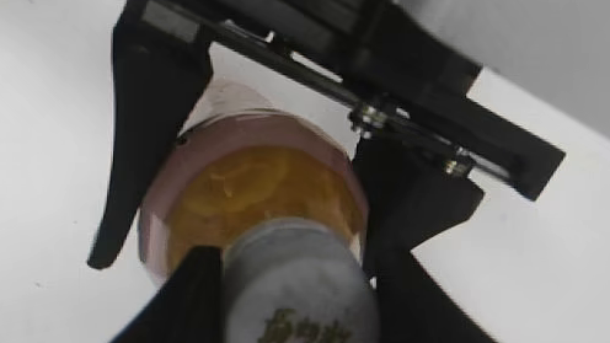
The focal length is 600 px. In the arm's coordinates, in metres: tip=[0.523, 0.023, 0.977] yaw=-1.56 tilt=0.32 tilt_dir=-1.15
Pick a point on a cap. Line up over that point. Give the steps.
Cap: pixel (300, 326)
Going straight down, the gripper lands at: (301, 294)
Offset right in the picture ≈ -0.004 m
Offset up in the picture ≈ 0.001 m
Picture right, in the arm's axes = (cos(yaw), sin(yaw)) = (cos(-1.56), sin(-1.56)) = (0.011, -1.000)
Picture up, in the arm's axes = (-sin(yaw), cos(yaw)) = (1.000, 0.011)
Move = offset right × picture right + offset up × picture up = -0.004 × (0.011, -1.000) + 0.001 × (1.000, 0.011) = (0.001, 0.004) m
Goal = tip + move = (0.523, 0.023) + (0.001, 0.004) = (0.524, 0.027) m
Distance to move = √(0.001² + 0.004²) = 0.004 m
Lined up to begin with (within 0.02 m)? 0.004 < 0.02, so yes
